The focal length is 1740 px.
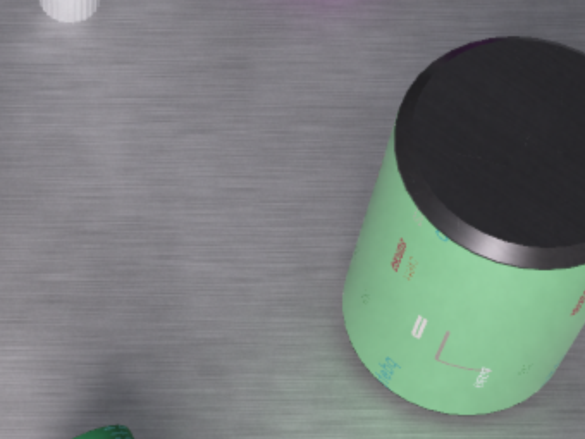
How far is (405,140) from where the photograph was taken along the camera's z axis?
1.582ft

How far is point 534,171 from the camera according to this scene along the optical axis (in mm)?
480

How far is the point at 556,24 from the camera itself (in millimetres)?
642

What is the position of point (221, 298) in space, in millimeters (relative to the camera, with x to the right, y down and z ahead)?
(-23, 26, 574)

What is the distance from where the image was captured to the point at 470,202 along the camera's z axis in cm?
47.3

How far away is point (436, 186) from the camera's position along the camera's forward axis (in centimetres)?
47.4

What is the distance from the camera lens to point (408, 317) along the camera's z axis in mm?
518

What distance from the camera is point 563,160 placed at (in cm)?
48.3

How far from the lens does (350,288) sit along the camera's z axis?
1.826ft

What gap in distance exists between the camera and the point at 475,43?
19.71 inches
